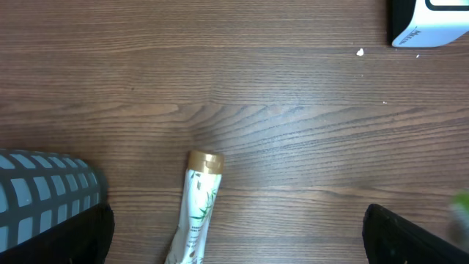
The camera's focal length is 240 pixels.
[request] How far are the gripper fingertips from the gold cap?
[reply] 21.1 centimetres
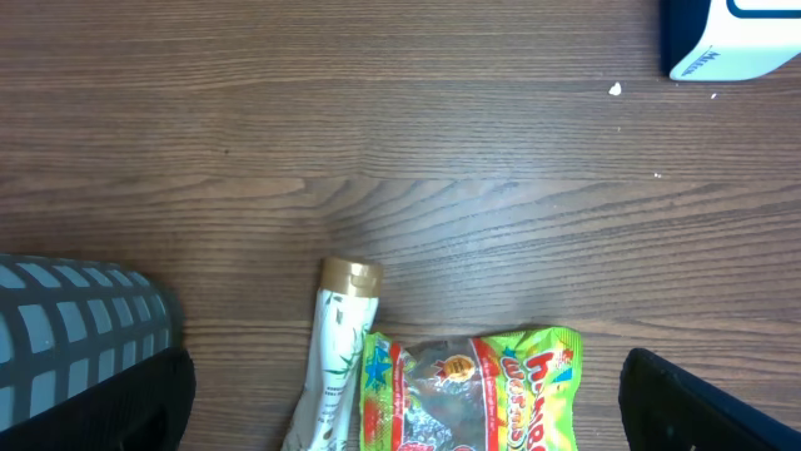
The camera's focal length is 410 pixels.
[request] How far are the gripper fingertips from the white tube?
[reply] 21.4 centimetres
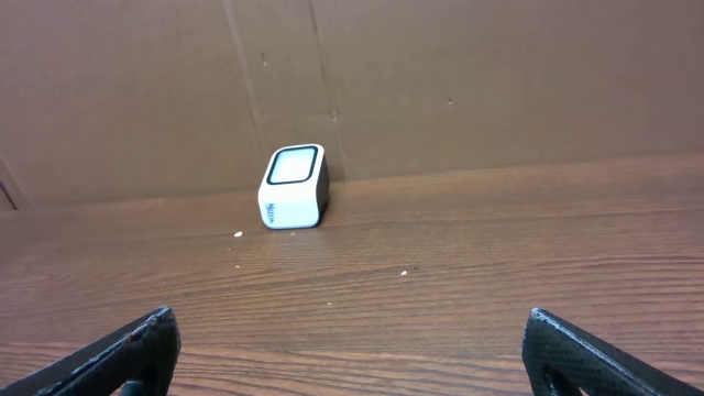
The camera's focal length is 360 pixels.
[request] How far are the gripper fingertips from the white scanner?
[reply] 42.4 centimetres
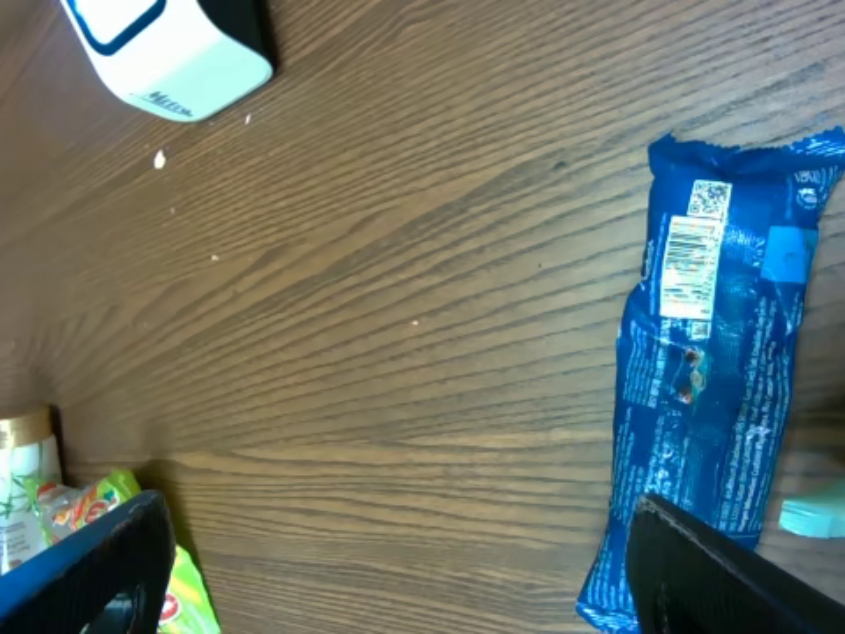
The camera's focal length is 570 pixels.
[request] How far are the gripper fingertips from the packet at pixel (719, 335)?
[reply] 14.9 centimetres
